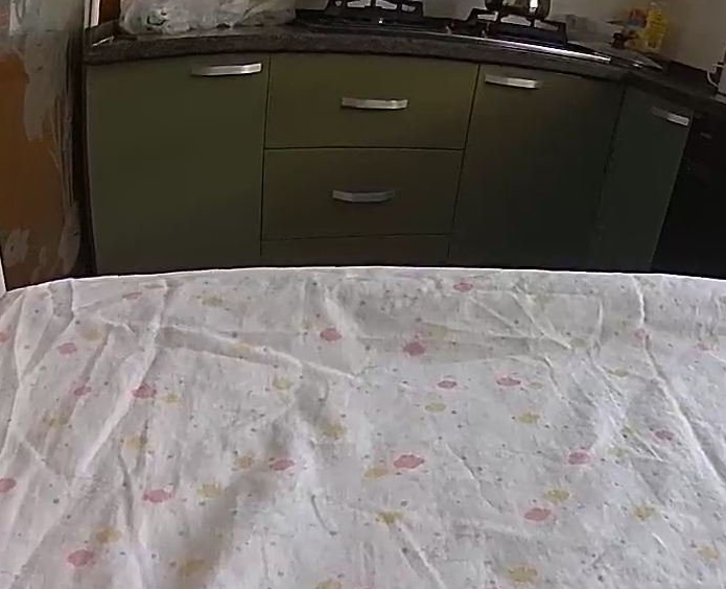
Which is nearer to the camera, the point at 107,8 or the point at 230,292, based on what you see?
the point at 230,292

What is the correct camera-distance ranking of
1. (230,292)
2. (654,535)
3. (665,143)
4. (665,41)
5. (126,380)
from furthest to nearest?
(665,41), (665,143), (230,292), (126,380), (654,535)

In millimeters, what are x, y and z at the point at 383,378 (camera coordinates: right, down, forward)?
(10, 38, 294)

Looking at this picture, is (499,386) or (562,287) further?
(562,287)

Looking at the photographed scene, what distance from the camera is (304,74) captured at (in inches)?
53.61

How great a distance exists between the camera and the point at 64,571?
189mm

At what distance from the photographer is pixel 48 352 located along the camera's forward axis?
28.1 cm

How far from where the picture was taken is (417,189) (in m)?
1.528

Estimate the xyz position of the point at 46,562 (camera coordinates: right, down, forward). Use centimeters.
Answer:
(-11.6, 8.3, 19.1)

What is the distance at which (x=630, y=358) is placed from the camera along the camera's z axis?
0.321 metres

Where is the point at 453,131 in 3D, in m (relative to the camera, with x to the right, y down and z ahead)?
(0.197, -0.388, 1.480)

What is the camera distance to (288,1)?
5.380 ft

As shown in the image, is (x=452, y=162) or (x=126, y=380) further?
(x=452, y=162)

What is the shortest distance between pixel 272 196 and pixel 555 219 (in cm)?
72.8

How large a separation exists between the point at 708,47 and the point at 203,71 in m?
1.492

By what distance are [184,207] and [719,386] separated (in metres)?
1.298

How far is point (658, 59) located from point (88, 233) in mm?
1726

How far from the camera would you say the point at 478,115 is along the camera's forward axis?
147.4 centimetres

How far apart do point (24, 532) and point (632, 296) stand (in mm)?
323

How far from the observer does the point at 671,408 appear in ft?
0.927

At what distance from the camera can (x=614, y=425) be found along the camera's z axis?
27.0 cm

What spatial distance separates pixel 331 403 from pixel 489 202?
4.493 ft

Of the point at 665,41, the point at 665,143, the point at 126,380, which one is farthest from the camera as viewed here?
the point at 665,41
